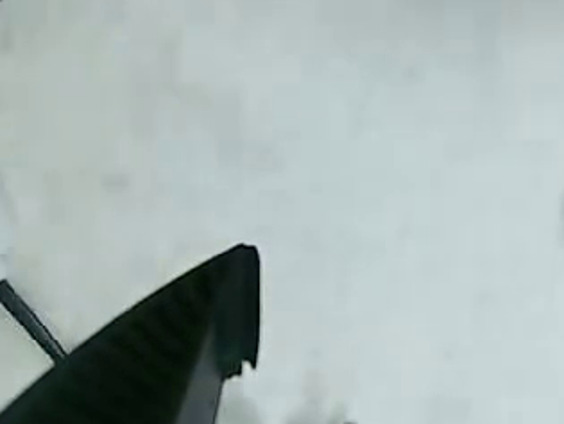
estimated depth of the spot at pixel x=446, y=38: 29.0 cm
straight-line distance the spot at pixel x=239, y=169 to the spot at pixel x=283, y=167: 1.6 cm
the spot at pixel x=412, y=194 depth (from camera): 28.9 cm
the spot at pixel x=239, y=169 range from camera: 26.9 cm
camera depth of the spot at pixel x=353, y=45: 27.9 cm
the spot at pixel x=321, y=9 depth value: 27.5 cm
